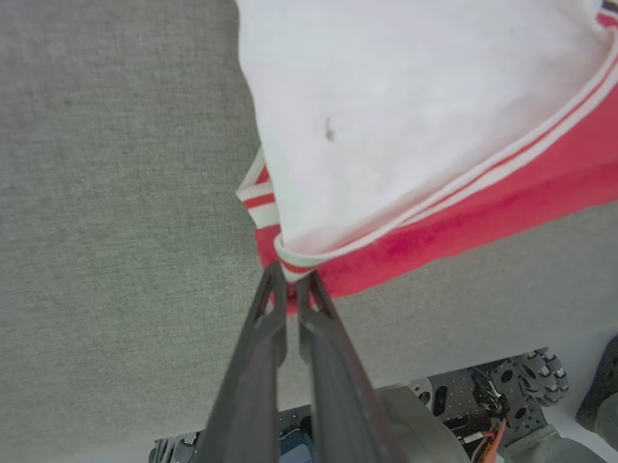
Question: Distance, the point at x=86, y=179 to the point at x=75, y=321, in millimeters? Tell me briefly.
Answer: The estimated distance from the point at x=75, y=321 to the point at x=86, y=179 is 63 mm.

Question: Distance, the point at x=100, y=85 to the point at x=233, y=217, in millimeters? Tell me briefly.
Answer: The estimated distance from the point at x=233, y=217 to the point at x=100, y=85 is 64 mm.

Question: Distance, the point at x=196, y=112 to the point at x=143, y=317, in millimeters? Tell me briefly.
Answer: The estimated distance from the point at x=143, y=317 to the point at x=196, y=112 is 91 mm.

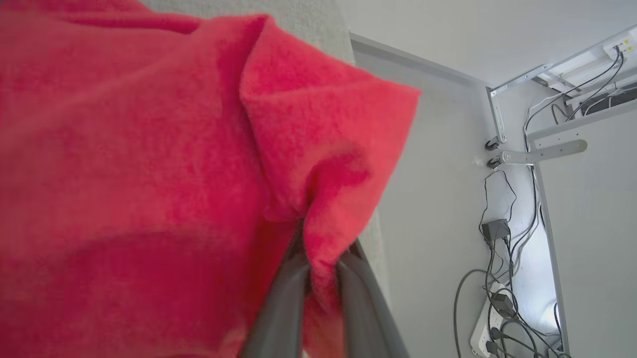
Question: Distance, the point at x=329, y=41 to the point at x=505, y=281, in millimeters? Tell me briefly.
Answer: The estimated distance from the point at x=505, y=281 to the point at x=329, y=41 is 814 mm.

